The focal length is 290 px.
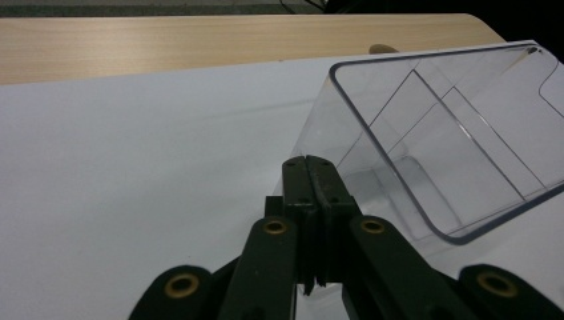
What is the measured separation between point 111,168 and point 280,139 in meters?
0.106

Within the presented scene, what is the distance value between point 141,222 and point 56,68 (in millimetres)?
153

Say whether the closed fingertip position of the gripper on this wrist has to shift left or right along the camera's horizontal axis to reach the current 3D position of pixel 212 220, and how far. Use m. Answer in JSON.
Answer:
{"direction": "left", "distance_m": 0.049}

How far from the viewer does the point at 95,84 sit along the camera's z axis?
19.2 cm

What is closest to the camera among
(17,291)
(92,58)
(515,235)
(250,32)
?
(17,291)

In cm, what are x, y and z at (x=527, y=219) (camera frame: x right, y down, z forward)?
(19.0, 4.6, 21.9)

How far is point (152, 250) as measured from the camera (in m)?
0.145

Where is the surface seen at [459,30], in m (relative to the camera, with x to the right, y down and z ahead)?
(0.265, -0.191, 0.422)

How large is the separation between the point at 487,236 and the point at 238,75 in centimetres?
21.8

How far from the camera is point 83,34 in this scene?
241mm

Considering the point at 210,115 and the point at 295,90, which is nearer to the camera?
the point at 210,115

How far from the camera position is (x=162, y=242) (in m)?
0.148

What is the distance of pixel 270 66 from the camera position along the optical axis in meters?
0.244

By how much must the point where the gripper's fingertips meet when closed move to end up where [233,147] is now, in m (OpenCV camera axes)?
(-0.042, -0.015, 0.078)

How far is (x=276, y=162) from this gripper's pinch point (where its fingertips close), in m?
0.081

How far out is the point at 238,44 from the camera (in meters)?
0.282

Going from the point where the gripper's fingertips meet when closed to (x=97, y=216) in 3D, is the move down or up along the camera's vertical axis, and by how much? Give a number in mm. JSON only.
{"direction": "down", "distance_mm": 23}

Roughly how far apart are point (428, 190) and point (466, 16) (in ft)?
1.315

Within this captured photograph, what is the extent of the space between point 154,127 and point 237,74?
0.080 m

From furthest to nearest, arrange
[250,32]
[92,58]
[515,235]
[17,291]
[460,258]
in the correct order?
[250,32] → [92,58] → [515,235] → [460,258] → [17,291]

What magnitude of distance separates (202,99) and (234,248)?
109 millimetres

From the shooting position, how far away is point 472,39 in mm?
417

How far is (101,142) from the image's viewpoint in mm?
170

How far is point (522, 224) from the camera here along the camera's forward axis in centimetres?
21.5

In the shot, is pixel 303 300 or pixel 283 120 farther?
pixel 283 120

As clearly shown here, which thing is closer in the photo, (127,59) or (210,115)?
(210,115)

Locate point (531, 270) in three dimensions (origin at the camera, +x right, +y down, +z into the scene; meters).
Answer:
(0.171, 0.075, 0.194)
